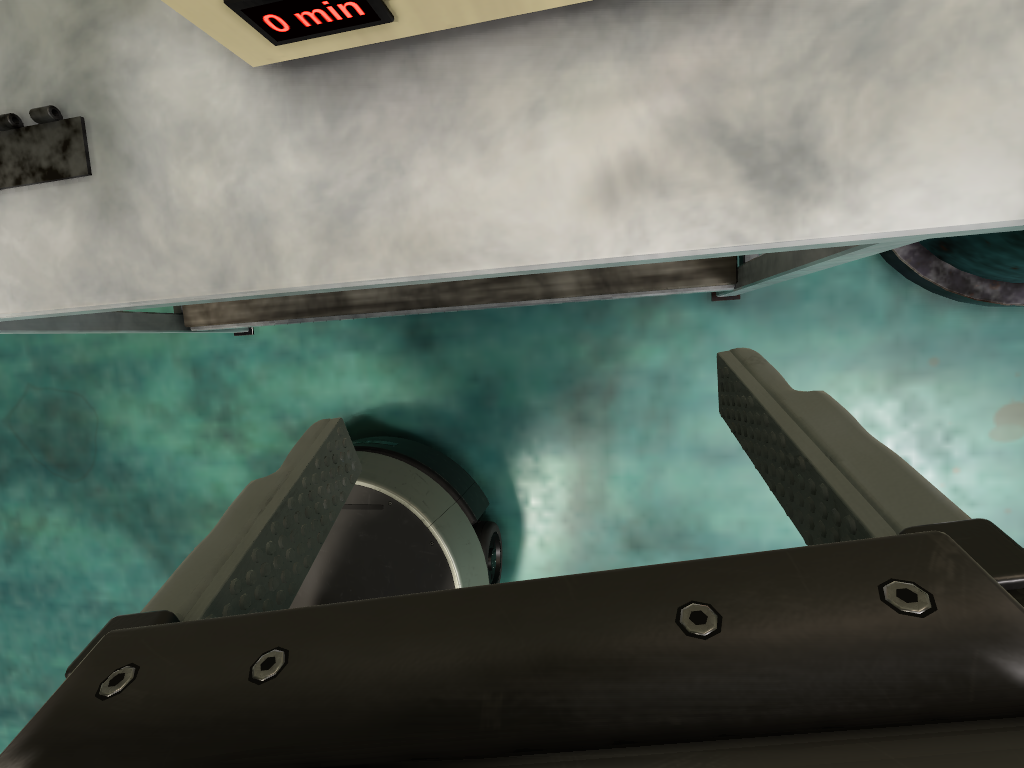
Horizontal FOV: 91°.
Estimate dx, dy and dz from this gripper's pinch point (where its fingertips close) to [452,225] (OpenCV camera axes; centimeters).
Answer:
(-4.5, -11.8, 19.7)

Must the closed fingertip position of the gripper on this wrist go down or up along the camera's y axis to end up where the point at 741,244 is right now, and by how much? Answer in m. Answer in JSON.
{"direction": "up", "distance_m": 0.096}

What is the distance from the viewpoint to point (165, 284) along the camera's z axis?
40.0 centimetres

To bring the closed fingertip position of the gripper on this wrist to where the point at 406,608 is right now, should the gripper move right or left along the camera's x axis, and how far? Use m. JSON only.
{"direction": "left", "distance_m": 0.018}

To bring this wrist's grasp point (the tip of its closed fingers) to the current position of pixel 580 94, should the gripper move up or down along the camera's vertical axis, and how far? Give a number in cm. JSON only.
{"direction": "up", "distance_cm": 19.4}

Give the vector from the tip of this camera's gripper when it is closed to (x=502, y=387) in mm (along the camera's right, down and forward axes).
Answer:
(-27, -1, 1026)

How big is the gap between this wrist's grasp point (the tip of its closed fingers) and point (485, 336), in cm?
103.1

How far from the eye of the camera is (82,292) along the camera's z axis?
0.417 meters

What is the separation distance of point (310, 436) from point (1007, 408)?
4.320ft

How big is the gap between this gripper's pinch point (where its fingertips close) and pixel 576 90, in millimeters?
264

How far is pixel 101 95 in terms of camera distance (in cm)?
39.4

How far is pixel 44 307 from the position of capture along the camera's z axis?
426 millimetres

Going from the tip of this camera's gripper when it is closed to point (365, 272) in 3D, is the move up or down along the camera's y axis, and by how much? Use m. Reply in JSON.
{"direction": "up", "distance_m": 0.090}

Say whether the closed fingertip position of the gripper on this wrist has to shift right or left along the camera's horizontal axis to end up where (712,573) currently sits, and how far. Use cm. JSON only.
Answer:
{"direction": "right", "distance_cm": 1.9}

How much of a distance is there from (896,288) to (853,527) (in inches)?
46.28

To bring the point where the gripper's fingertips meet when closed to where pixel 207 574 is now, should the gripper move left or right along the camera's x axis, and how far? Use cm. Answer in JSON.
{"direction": "left", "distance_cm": 6.4}

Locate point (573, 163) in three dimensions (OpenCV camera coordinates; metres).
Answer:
(0.040, -0.143, 0.329)

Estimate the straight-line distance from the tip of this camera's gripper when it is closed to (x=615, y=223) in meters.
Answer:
0.218

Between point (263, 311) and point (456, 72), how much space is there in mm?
861

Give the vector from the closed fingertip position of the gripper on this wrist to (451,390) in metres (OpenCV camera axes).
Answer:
(-0.148, 0.006, 1.052)
